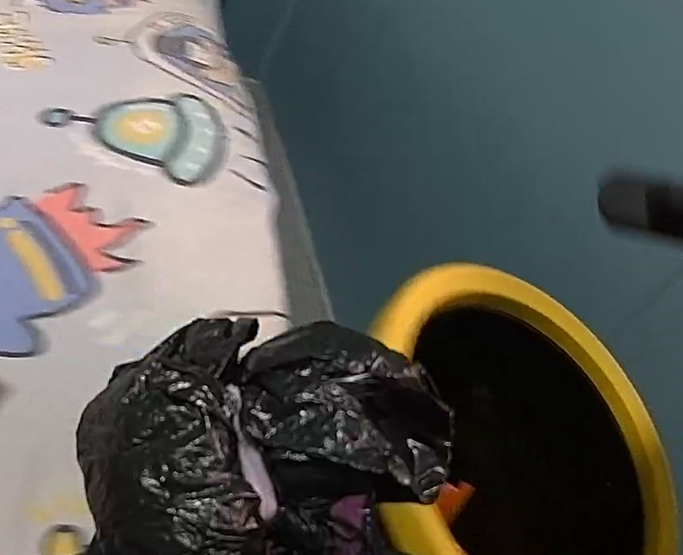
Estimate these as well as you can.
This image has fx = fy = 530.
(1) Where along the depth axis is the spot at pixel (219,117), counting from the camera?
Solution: That's 20.5 in.
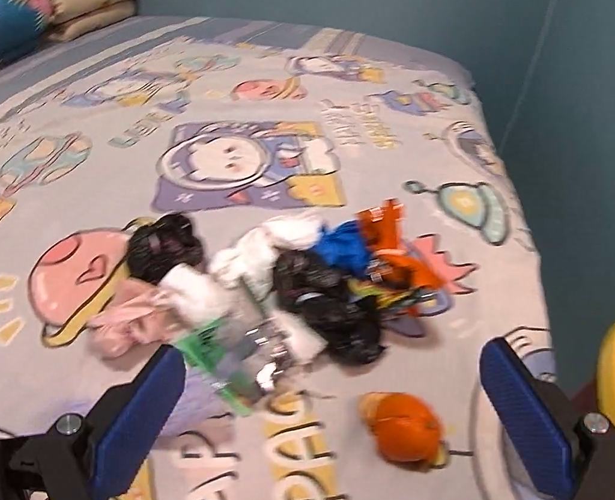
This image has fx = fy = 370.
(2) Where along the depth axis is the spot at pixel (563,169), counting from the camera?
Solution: That's 37.9 in.
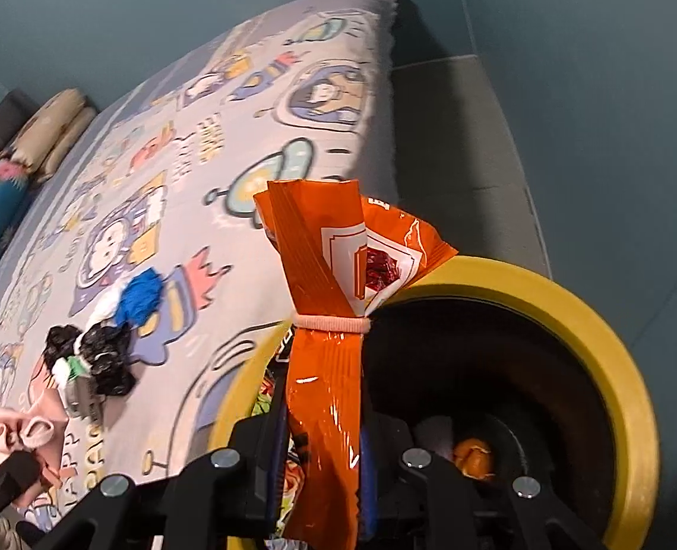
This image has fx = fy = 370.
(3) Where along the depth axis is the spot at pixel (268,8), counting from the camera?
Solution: That's 50.7 in.
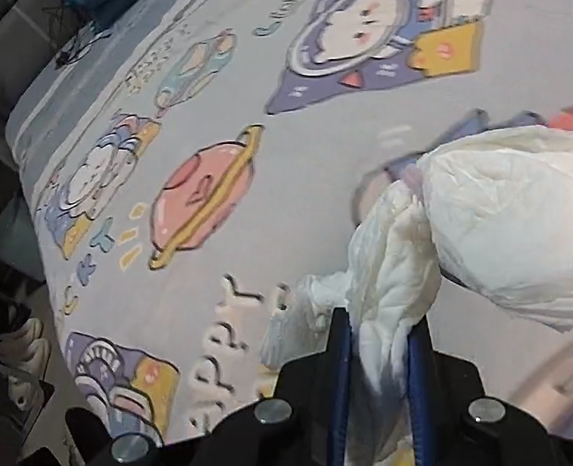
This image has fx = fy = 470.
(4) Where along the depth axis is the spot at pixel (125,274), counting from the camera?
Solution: That's 20.2 in.
